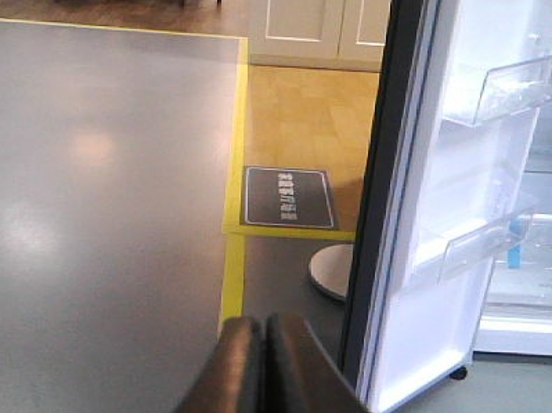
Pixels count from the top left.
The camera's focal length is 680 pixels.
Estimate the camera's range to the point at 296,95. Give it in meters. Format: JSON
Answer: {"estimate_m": 3.25}
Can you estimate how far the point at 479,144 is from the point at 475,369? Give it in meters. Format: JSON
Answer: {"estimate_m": 0.63}
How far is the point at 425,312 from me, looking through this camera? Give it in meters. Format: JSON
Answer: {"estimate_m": 1.28}
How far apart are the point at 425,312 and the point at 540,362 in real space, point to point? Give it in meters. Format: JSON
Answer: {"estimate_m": 0.48}
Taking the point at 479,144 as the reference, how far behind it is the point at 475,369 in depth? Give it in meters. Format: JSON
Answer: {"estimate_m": 0.40}
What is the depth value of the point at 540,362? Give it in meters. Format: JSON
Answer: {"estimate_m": 1.59}
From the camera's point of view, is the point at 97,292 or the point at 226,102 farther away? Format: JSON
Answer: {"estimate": "point at 226,102"}
